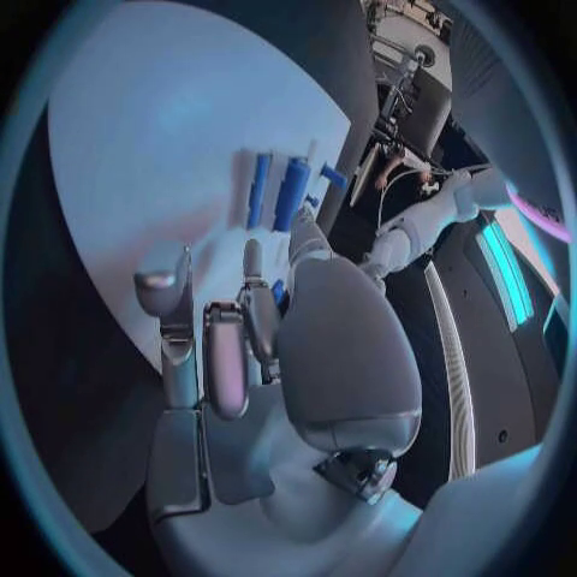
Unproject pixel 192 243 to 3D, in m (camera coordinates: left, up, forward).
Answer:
(0.069, 0.027, 0.108)

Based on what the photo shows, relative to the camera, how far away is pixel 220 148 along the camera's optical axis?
87mm

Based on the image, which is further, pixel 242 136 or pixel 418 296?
pixel 418 296

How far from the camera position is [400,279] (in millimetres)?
1737

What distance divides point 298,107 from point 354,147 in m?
0.359

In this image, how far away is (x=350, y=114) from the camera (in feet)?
0.764

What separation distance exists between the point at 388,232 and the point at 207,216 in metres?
0.427

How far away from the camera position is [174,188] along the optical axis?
75mm

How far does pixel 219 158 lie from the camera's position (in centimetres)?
9.0

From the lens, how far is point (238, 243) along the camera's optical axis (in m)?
0.160

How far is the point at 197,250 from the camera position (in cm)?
11.6

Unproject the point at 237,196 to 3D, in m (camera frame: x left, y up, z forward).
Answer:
(0.040, 0.061, 0.124)

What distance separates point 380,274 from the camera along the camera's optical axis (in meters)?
0.381

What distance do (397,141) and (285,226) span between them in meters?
0.814

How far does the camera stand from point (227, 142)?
8.8cm

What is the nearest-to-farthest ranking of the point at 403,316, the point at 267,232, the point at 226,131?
the point at 226,131, the point at 267,232, the point at 403,316

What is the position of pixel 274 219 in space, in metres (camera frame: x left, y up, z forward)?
(0.010, 0.057, 0.163)

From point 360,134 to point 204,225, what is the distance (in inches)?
19.24

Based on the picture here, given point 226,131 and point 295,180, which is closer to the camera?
point 226,131

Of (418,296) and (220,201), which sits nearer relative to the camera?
(220,201)

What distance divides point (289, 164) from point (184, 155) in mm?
90

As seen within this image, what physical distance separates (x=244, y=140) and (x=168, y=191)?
63 millimetres

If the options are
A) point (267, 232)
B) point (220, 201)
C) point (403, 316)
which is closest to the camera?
point (220, 201)
